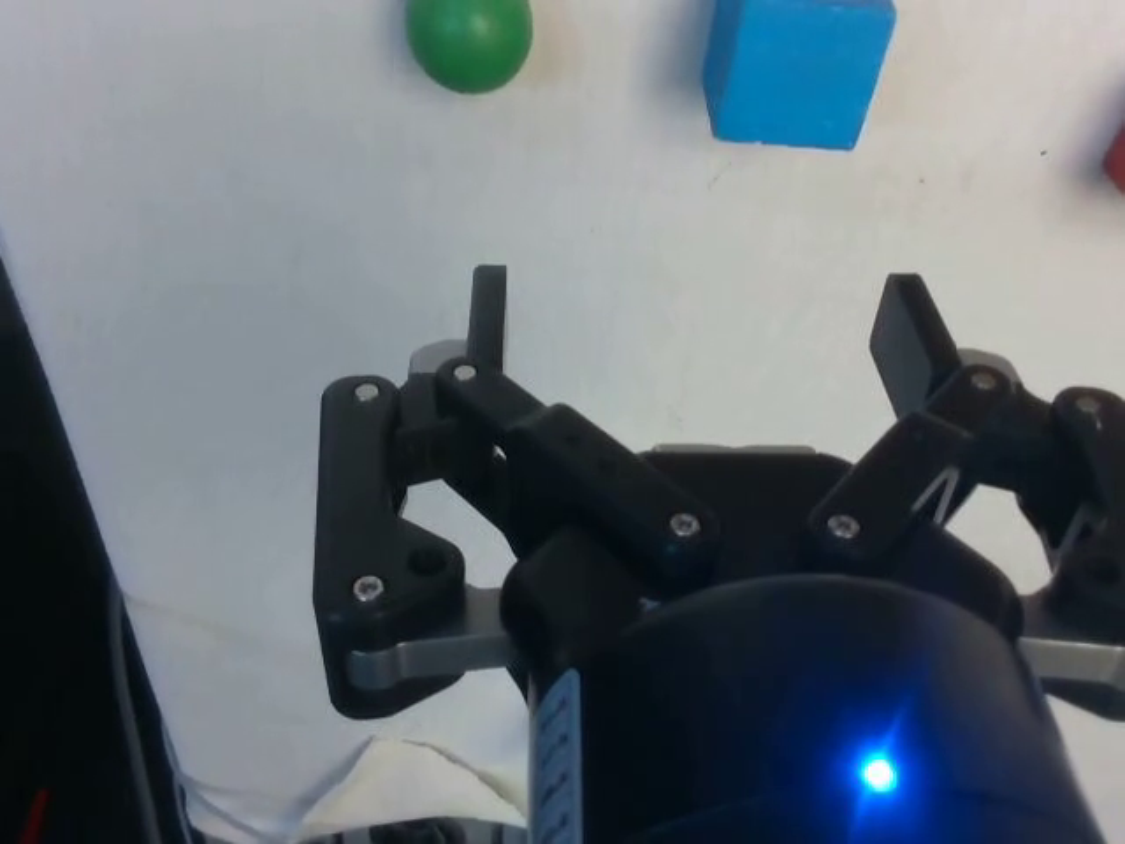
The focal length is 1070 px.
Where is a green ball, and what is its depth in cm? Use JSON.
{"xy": [471, 37], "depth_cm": 35.5}
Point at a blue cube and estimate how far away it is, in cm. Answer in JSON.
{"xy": [797, 69], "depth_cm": 34.8}
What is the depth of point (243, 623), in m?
0.634
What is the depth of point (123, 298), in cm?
47.7
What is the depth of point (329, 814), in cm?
75.0
